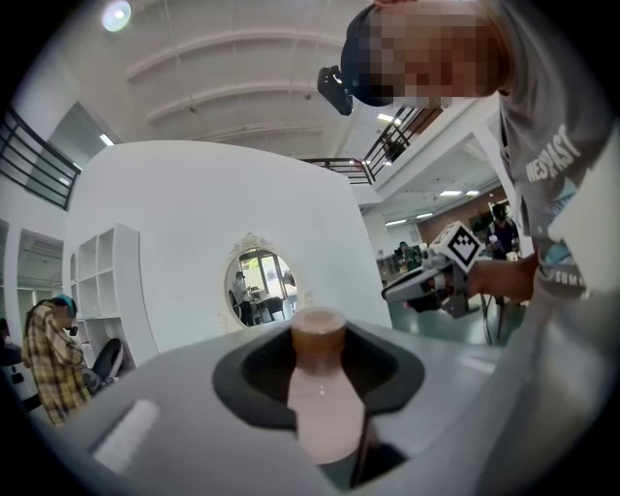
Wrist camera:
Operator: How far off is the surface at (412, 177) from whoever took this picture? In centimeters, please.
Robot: 239.7 cm.
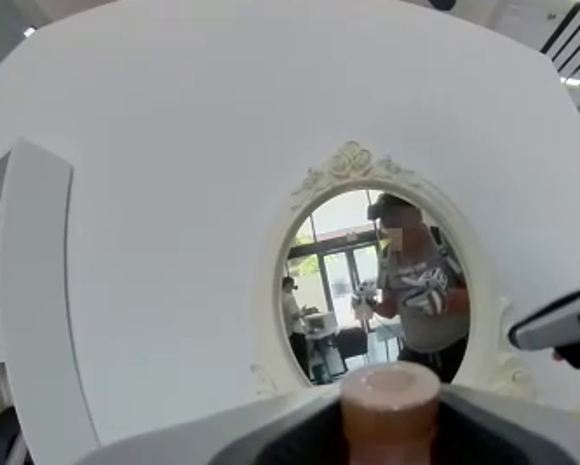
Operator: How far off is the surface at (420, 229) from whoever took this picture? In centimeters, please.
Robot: 57.5 cm.
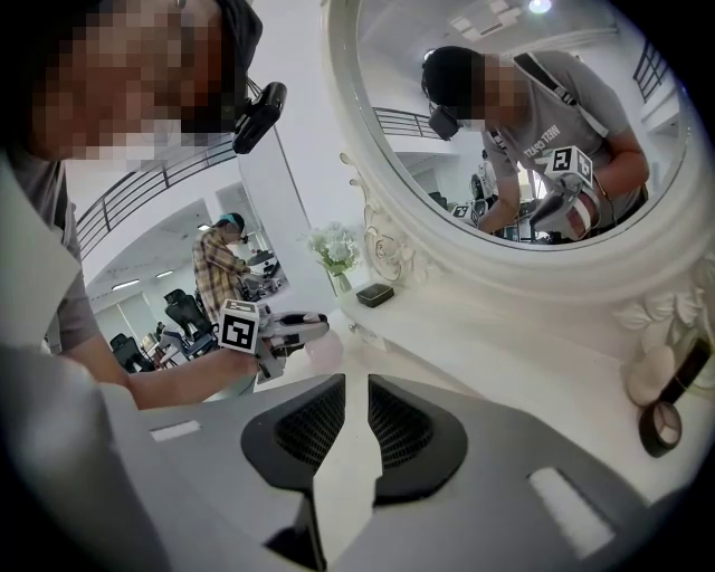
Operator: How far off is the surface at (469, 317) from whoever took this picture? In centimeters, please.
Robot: 21.7 cm.
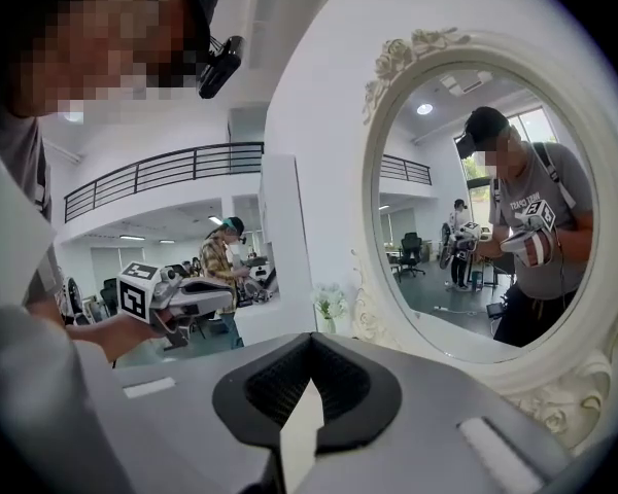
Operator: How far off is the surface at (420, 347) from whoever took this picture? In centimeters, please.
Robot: 28.4 cm.
